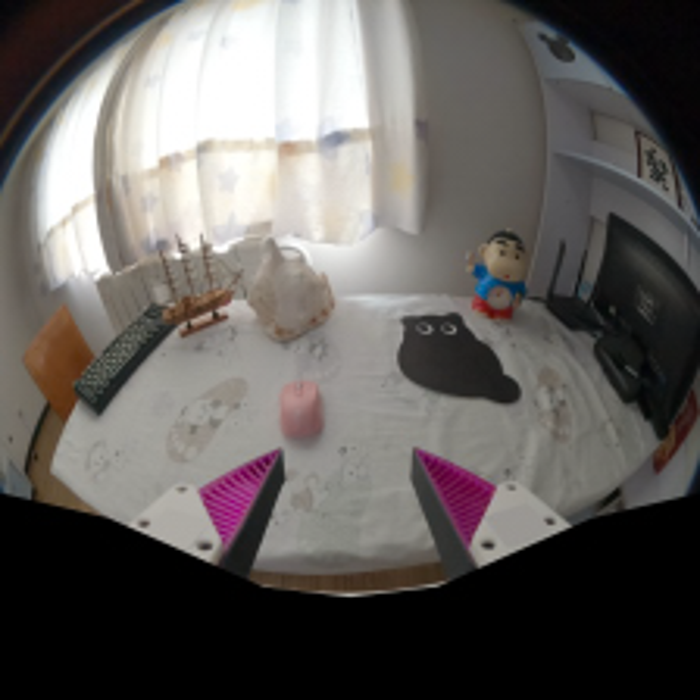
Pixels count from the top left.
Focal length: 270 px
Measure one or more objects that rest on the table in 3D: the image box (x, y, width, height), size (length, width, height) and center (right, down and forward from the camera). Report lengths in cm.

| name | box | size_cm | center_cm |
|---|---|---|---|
| pink computer mouse | [281, 381, 41, 57] | [8.8, 5.9, 3.4] | [-7.4, 8.8, 40.7] |

